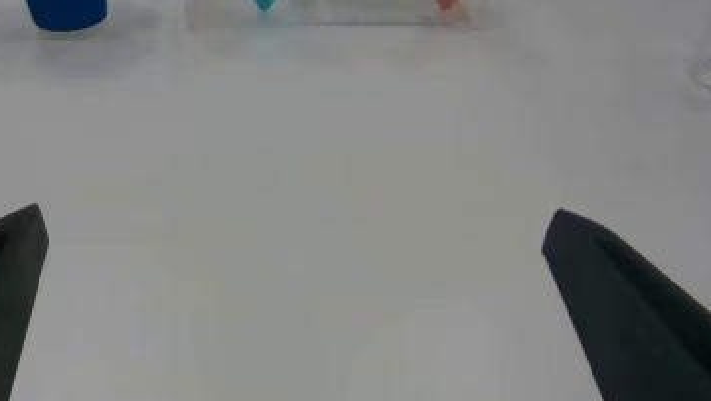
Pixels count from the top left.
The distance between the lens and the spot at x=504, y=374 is 27.6 cm.
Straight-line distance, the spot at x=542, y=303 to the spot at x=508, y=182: 9.4 cm.
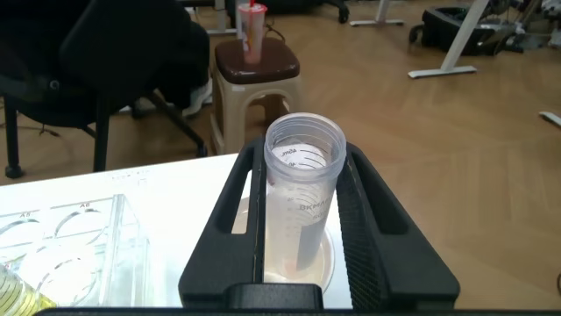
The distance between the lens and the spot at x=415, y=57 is 217.6 cm.
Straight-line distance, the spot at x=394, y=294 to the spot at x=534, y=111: 229.6 cm.
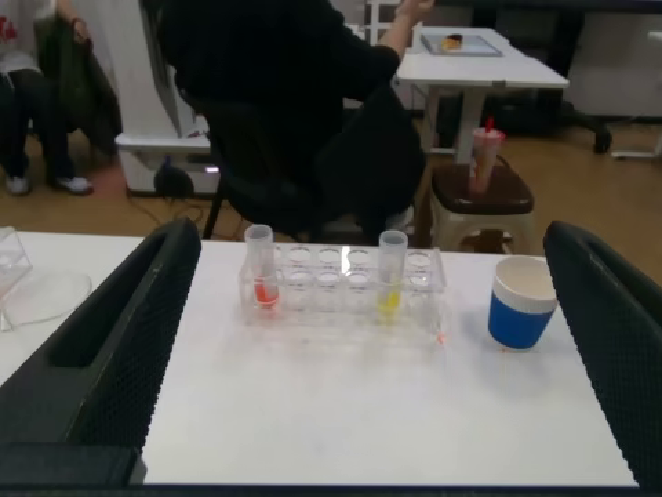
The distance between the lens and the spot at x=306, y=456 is 41.0 cm.
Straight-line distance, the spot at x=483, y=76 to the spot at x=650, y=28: 214.4 cm.
